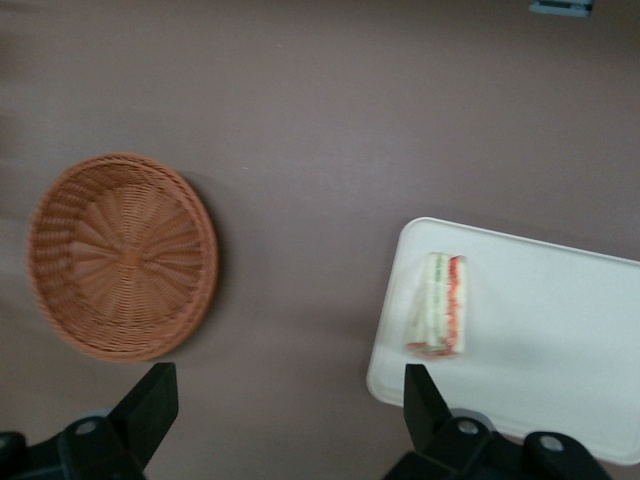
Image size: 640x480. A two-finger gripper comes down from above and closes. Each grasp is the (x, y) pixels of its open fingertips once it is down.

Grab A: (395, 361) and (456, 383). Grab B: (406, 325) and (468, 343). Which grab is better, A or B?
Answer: B

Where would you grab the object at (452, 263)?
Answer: [[408, 310], [474, 331]]

